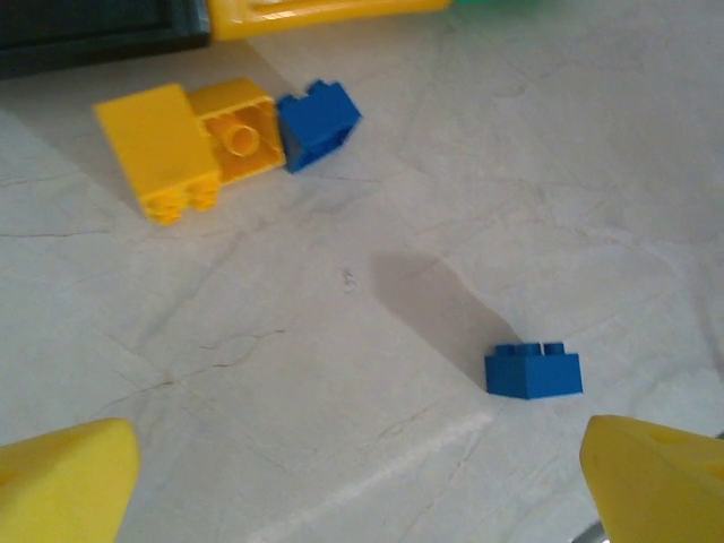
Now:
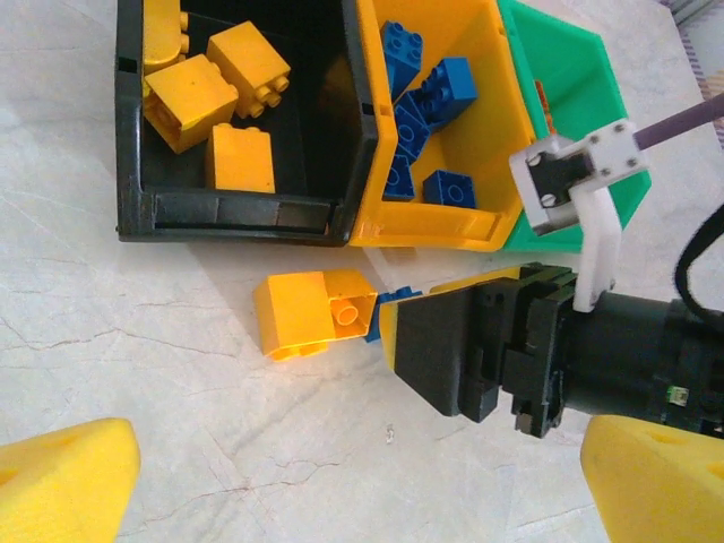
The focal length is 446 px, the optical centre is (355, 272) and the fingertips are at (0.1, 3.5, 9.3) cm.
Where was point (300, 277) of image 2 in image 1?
[144, 98]
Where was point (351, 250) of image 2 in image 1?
[229, 48]
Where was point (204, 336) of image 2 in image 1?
[58, 216]
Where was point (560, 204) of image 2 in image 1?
out of view
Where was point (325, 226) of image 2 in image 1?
[163, 13]
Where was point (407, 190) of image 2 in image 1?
out of view
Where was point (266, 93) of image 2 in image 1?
out of view
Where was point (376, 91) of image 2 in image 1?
out of view
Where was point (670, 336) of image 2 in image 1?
out of view
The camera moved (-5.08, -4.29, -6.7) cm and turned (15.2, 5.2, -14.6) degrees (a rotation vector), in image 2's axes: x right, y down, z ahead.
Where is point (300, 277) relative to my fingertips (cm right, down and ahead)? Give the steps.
Match in image 1: (144, 98)
Lens distortion: small
Corrected for the turn = (144, 98) rotated by (-15.2, -5.2, 14.6) degrees = (147, 169)
Parallax in x = 147 - 300 = -153 px
Pixels from centre = 147 - 355 = -208 px
Depth = (focal length × move right - pixels from centre × move ahead) / parallax = (446 × (-5.08) - (-208) × (-6.7)) / (-153) = (-2265.68 - 1393.6) / (-153) = -3659.28 / (-153) = 23.9 cm
Right of the camera = (x - centre x) × depth / focal length = (300 - 355) × 23.9 / 446 = -2.9 cm
Down from the camera = (y - centre y) × depth / focal length = (277 - 272) × 23.9 / 446 = 0.3 cm
Offset = (right, down, depth) - fingertips = (-2.9, 0.3, 23.9) - (0.1, 3.5, 9.3) = (-3.0, -3.2, 14.6) cm
If I closed now, would that point be between the fingertips? no
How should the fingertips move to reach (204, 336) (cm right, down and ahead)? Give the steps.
Match in image 1: (58, 216)
Lens distortion: small
Corrected for the turn = (58, 216) rotated by (-15.2, -5.2, 14.6) degrees = (13, 252)
Parallax in x = 13 - 204 = -191 px
Pixels from centre = 13 - 355 = -342 px
Depth = (focal length × move right - pixels from centre × move ahead) / parallax = (446 × (-5.08) - (-342) × (-6.7)) / (-191) = (-2265.68 - 2291.4) / (-191) = -4557.08 / (-191) = 23.9 cm
Right of the camera = (x - centre x) × depth / focal length = (204 - 355) × 23.9 / 446 = -8.1 cm
Down from the camera = (y - centre y) × depth / focal length = (336 - 272) × 23.9 / 446 = 3.4 cm
Offset = (right, down, depth) - fingertips = (-8.1, 3.4, 23.9) - (0.1, 3.5, 9.3) = (-8.2, -0.1, 14.6) cm
If I closed now, would that point be between the fingertips? no
